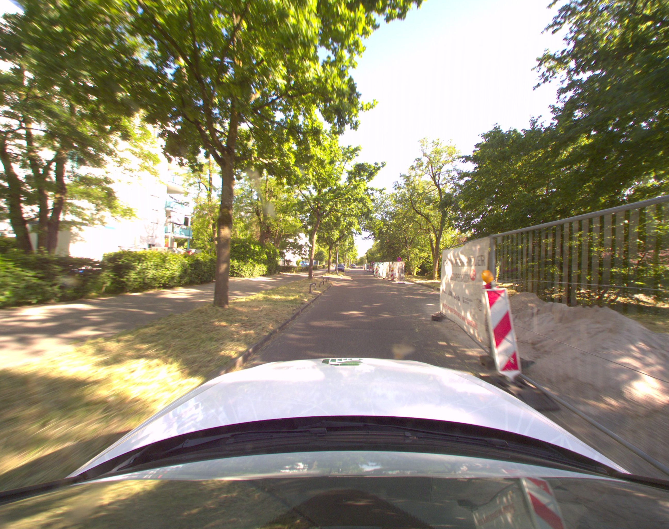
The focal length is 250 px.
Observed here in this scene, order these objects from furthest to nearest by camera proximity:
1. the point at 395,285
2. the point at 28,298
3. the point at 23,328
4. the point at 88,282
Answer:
the point at 395,285
the point at 88,282
the point at 28,298
the point at 23,328

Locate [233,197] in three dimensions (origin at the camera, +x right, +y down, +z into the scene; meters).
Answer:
(-2.96, -1.82, 7.00)

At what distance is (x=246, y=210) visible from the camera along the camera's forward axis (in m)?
22.1

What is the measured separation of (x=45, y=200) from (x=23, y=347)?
31.6 ft

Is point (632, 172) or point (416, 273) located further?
point (416, 273)

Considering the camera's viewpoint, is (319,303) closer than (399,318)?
No

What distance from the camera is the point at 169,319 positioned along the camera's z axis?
577 cm

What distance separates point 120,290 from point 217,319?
22.7ft

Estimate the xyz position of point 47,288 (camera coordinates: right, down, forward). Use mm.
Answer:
(-7638, 647, 6555)

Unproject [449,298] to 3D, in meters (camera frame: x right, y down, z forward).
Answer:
(2.68, 0.86, 6.10)

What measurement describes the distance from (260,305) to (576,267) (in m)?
11.3

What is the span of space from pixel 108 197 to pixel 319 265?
169 feet

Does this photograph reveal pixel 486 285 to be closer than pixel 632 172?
No

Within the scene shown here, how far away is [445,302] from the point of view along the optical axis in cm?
654

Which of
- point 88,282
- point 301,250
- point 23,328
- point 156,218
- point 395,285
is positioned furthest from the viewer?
point 301,250

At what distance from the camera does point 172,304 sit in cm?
762

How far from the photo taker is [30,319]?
5.19 metres

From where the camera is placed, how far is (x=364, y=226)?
3632 cm

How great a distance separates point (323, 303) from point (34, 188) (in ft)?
39.9

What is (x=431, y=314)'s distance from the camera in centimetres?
711

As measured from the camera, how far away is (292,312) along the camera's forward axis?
24.4ft

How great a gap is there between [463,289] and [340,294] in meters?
8.01

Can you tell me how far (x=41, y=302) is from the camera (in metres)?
6.72
